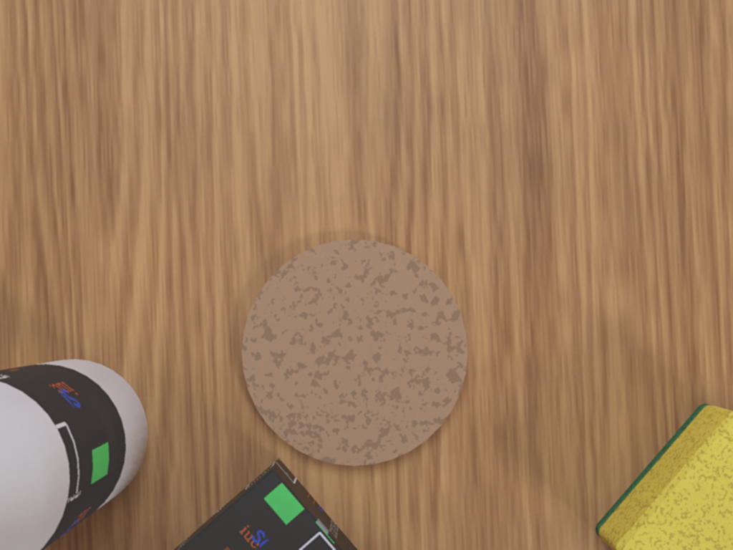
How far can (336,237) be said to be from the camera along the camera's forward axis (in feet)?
1.440

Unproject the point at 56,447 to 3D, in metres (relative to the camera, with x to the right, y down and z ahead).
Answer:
(-0.089, 0.050, 0.314)

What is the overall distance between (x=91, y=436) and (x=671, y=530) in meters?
0.209

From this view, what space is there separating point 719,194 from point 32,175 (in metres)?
0.277

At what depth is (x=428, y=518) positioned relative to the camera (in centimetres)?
43.5

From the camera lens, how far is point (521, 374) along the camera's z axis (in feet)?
1.434

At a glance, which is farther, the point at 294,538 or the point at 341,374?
the point at 341,374

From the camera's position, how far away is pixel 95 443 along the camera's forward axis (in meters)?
0.355

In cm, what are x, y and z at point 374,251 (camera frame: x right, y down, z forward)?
(0.3, -0.9, 43.5)

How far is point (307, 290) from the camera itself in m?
0.434

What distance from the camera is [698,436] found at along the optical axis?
1.342 ft

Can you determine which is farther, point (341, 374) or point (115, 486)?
point (341, 374)

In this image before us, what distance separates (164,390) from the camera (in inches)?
17.20

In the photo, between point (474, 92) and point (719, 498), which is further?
point (474, 92)

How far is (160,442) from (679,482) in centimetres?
20.1

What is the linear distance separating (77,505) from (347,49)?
0.210 meters

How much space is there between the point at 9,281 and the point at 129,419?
81 mm

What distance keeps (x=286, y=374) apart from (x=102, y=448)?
0.304 ft

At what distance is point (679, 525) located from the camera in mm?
396

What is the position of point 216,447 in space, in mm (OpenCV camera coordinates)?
(-60, 69, 436)

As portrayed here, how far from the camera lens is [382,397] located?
43.3 centimetres
